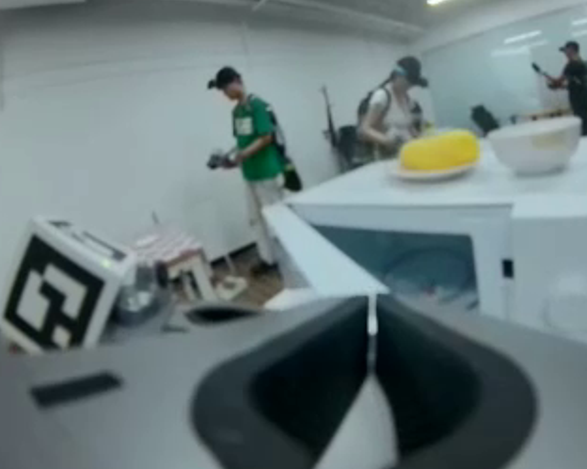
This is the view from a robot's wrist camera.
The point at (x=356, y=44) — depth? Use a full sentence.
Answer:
From the lens, the point at (x=356, y=44) is about 3.96 metres away.
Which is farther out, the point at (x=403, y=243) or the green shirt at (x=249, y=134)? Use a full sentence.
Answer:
Of the point at (x=403, y=243) and the green shirt at (x=249, y=134), the camera is farther from the green shirt at (x=249, y=134).
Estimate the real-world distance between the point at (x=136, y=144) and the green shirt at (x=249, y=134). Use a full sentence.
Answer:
The real-world distance between the point at (x=136, y=144) and the green shirt at (x=249, y=134) is approximately 1.31 metres.
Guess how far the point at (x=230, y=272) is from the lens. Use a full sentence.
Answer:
The estimated depth of the point at (x=230, y=272) from the camera is 2.96 metres.
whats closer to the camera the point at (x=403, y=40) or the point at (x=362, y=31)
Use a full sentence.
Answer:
In the comparison between the point at (x=403, y=40) and the point at (x=362, y=31), the closer to the camera is the point at (x=362, y=31).
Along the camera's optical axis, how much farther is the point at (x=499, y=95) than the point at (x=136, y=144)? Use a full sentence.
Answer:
Taking the point at (x=136, y=144) as the reference, the point at (x=499, y=95) is farther away by 1.05 metres.
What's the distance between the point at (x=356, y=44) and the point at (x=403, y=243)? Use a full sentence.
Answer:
The point at (x=403, y=243) lies at a distance from the point at (x=356, y=44) of about 4.68 metres.
